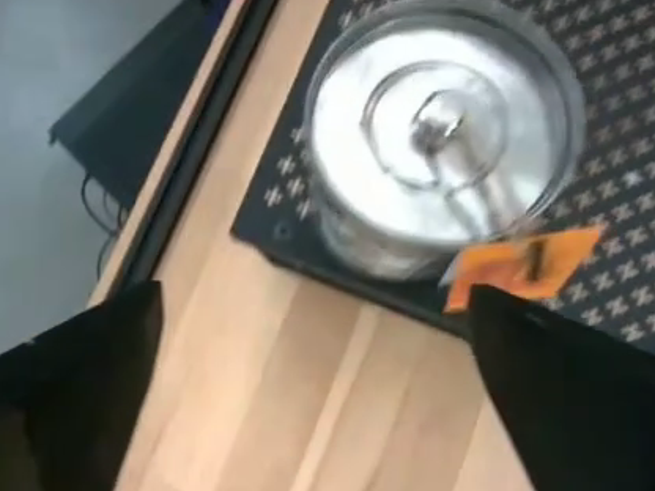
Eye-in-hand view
Straight-line range from the fingertips to the orange tag: 2.6 inches.
